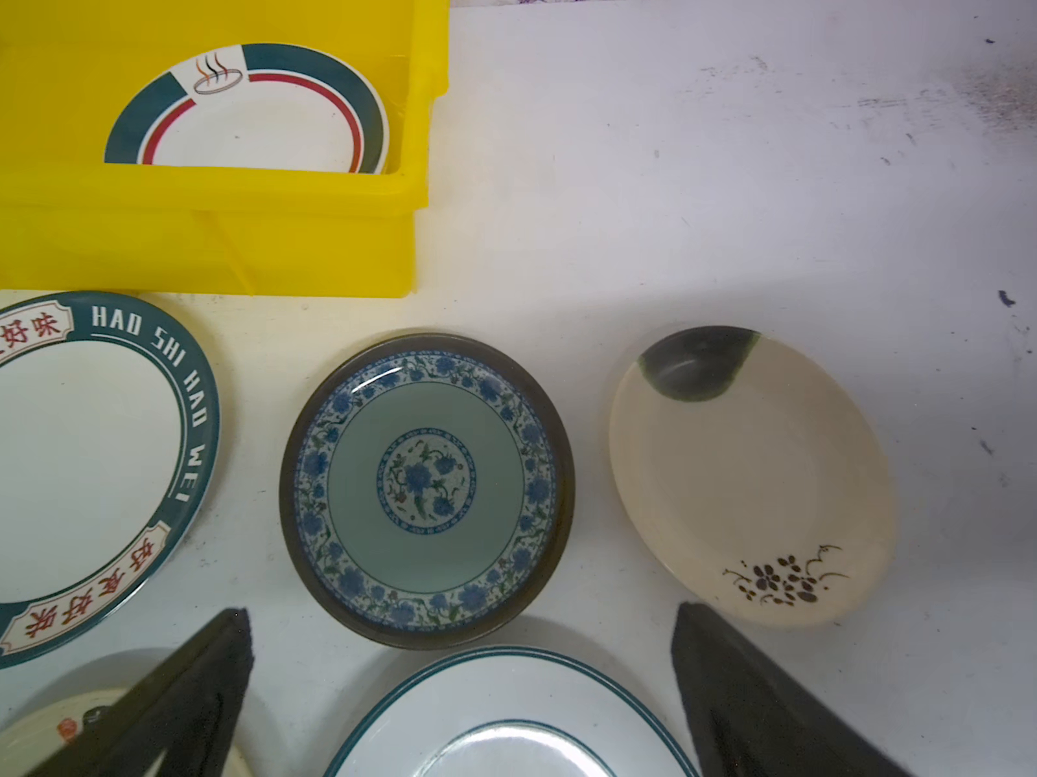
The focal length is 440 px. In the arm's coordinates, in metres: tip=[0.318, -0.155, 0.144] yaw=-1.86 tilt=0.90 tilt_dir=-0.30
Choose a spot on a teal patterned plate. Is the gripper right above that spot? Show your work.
Teal patterned plate: at (428, 460)
Going straight down, the gripper lands at: (457, 615)
Offset right in the picture ≈ -0.016 m
Offset up in the picture ≈ 0.072 m
Picture right, in the arm's axes = (cos(yaw), sin(yaw)) = (cos(-1.86), sin(-1.86)) = (-0.285, -0.958)
Picture up, in the arm's axes = (-sin(yaw), cos(yaw)) = (0.958, -0.285)
Move = offset right × picture right + offset up × picture up = -0.016 × (-0.285, -0.958) + 0.072 × (0.958, -0.285) = (0.074, -0.005) m
Target = tip + move = (0.318, -0.155) + (0.074, -0.005) = (0.392, -0.160) m
Length of the move = √(0.074² + (-0.005)²) = 0.074 m
Lined up (within 0.02 m)? 0.074 ≥ 0.02, so no
